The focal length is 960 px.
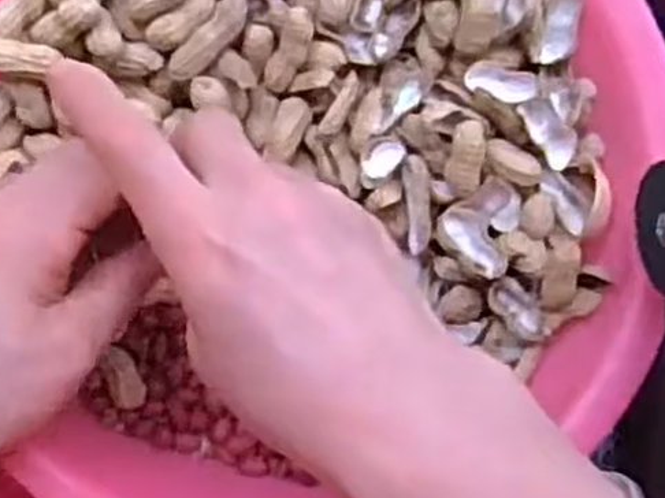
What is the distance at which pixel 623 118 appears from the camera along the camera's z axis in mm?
342

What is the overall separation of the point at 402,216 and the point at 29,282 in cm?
14.5

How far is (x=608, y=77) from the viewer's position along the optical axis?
1.136 ft

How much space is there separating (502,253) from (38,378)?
16.8cm

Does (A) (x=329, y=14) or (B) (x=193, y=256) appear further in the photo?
(A) (x=329, y=14)

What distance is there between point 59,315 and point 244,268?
69mm

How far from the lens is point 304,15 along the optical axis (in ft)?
1.14

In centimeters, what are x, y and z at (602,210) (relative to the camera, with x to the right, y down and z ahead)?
(9.0, -1.3, 33.7)

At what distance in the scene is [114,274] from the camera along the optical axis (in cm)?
30.1

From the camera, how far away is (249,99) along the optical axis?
0.37 meters

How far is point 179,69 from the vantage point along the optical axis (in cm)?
35.0

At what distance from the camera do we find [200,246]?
252 millimetres

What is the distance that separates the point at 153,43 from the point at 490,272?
0.15 meters

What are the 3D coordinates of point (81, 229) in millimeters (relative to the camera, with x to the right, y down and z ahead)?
(-76, -6, 285)

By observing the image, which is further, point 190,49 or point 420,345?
point 190,49

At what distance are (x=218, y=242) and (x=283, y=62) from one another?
0.12 m

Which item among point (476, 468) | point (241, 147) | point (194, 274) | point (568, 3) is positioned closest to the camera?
point (476, 468)

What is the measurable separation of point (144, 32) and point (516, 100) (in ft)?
0.44

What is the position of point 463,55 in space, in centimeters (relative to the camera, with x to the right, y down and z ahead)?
(4.6, -6.9, 35.2)

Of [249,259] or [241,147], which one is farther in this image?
[241,147]

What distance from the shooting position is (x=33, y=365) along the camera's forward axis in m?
0.28

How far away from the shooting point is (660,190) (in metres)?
0.28

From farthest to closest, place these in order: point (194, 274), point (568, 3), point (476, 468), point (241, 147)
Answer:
point (568, 3)
point (241, 147)
point (194, 274)
point (476, 468)
